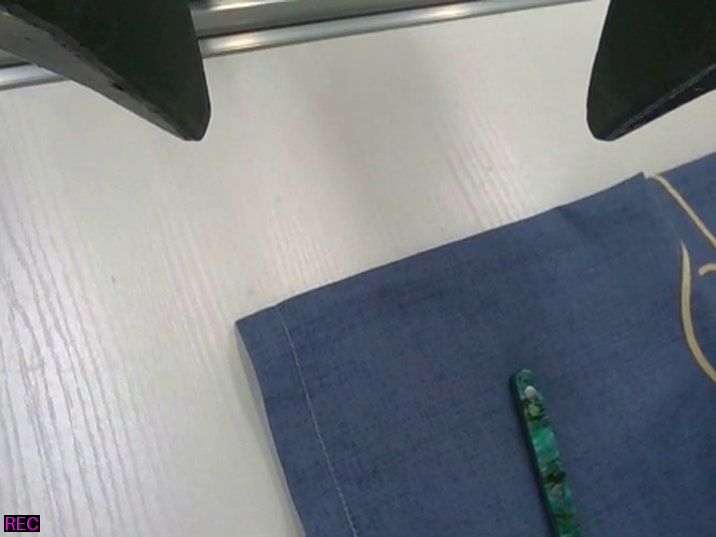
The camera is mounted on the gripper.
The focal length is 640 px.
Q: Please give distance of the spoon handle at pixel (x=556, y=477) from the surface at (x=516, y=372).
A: Just about 51 mm.
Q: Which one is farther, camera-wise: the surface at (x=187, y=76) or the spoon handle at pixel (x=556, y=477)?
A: The spoon handle at pixel (x=556, y=477), it's more distant.
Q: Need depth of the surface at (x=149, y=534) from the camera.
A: About 268 mm.
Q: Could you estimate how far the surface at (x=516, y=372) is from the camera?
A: Its depth is about 319 mm.
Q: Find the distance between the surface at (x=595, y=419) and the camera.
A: It's 320 mm away.
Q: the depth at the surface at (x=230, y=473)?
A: Approximately 281 mm.
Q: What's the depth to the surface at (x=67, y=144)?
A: Somewhere near 314 mm.
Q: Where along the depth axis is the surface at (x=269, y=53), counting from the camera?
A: About 355 mm from the camera.
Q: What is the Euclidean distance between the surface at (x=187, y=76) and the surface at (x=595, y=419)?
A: 268 mm or so.
